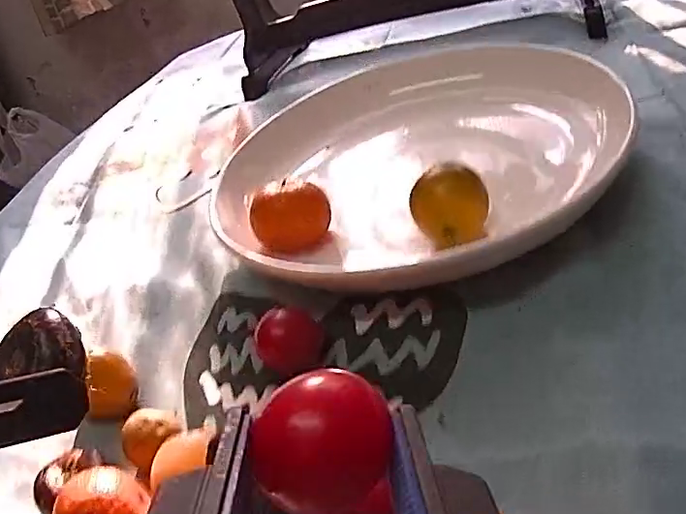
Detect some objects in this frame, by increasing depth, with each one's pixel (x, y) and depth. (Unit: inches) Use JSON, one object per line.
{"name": "yellow round fruit", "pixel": [145, 431], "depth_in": 9.7}
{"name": "yellow round fruit", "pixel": [449, 202], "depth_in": 10.6}
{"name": "yellow round fruit", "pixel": [111, 379], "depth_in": 11.1}
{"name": "white oval plate", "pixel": [547, 130], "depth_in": 13.4}

